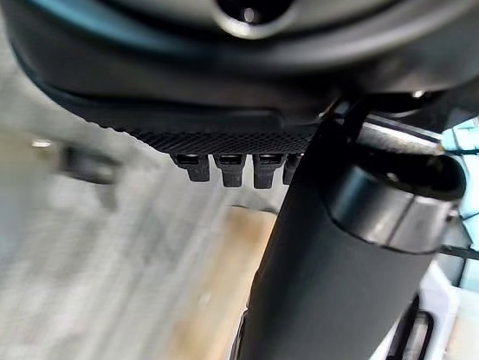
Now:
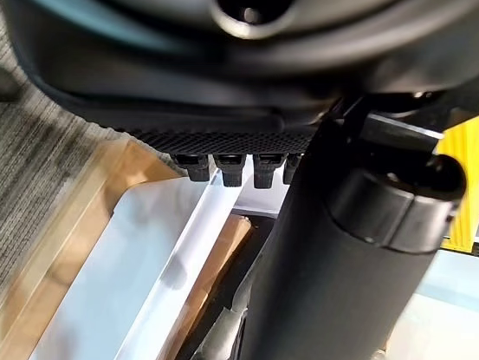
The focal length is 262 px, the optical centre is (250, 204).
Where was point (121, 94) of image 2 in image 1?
on the gripper
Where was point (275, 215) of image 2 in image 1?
hidden
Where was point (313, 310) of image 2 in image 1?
on the gripper
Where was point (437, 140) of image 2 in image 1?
on the gripper
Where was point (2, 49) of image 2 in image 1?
hidden
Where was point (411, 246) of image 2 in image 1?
on the gripper
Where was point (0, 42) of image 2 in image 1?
hidden
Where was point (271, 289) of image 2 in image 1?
on the gripper
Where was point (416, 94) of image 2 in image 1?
on the gripper
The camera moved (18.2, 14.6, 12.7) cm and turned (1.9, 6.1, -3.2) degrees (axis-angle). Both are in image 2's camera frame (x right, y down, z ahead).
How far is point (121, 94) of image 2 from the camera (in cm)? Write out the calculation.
Match in image 1: it moves with the camera, so can't triangulate
Depth ~ 5.5 cm
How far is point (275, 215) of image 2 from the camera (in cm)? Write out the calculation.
Match in image 1: hidden, so can't triangulate
Depth ~ 39.7 cm
